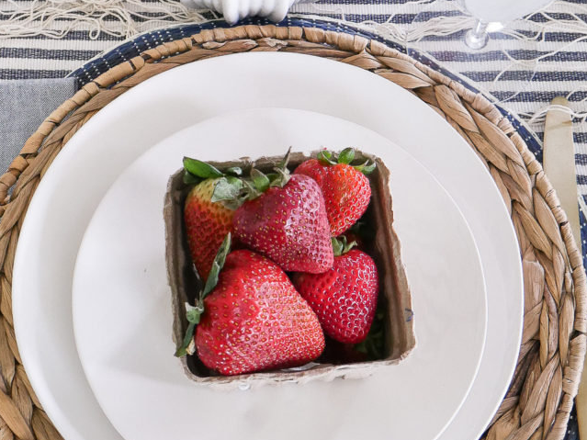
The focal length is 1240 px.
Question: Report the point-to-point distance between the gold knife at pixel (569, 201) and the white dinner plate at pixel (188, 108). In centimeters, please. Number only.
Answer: 22.5

